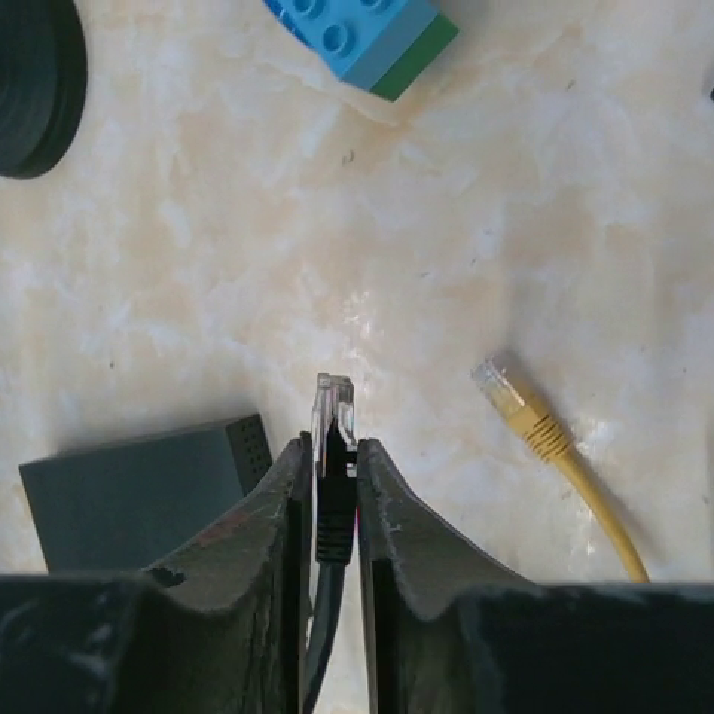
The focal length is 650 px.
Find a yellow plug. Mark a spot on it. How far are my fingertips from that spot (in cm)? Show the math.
Where the fingertips would meet: pixel (337, 450), depth ≈ 14.9 cm
Yellow plug: pixel (522, 408), depth ≈ 22.9 cm
Ahead = object depth − fingertip depth = 22.9 − 14.9 = 8.0 cm
Right of the fingertips ≈ 6.4 cm
Down from the fingertips ≈ -0.4 cm
Total distance = √(ahead² + right² + down²) = √(8.0² + 6.4² + (-0.4)²) = 10.3 cm
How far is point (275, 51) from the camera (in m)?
0.26
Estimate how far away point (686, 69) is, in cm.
19.5
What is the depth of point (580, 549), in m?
0.24
